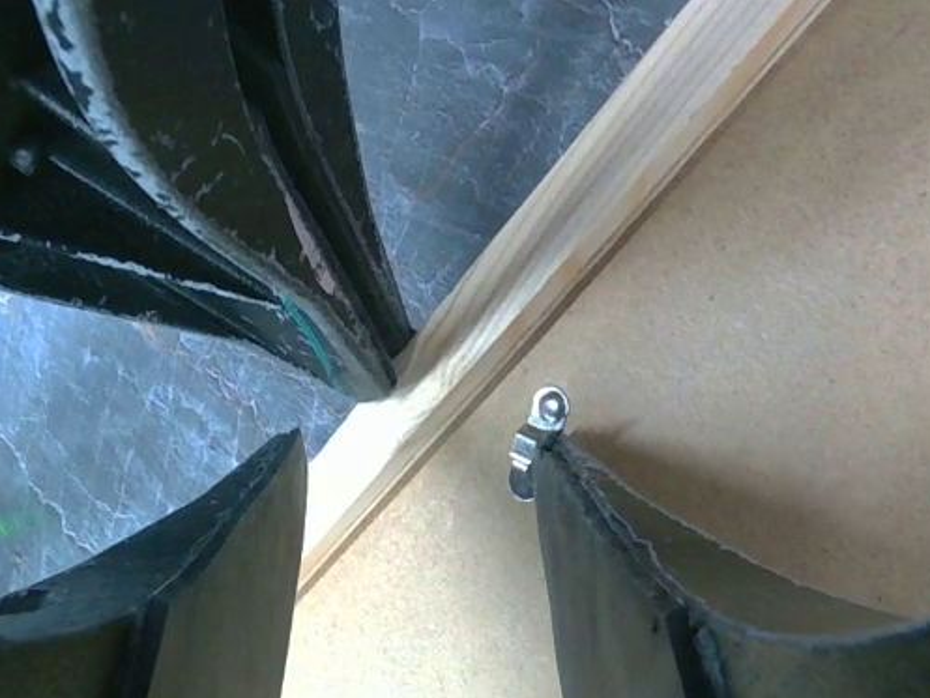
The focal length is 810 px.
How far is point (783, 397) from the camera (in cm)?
12.9
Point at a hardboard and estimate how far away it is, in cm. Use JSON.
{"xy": [886, 354], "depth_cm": 12.0}
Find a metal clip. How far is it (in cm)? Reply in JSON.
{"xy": [551, 401], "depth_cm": 15.4}
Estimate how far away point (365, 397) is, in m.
0.164
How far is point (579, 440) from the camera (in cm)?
15.1
